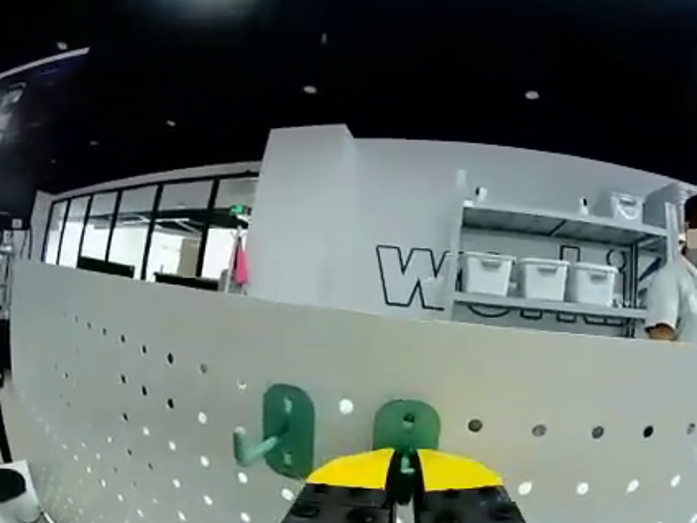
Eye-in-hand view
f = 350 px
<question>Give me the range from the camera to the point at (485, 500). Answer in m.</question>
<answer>approx. 0.064 metres</answer>
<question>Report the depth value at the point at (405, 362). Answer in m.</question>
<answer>approx. 0.126 metres</answer>
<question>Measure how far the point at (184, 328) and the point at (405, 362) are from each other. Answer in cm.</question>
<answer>approx. 11.3 centimetres</answer>
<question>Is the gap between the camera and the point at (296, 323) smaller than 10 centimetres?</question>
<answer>no</answer>
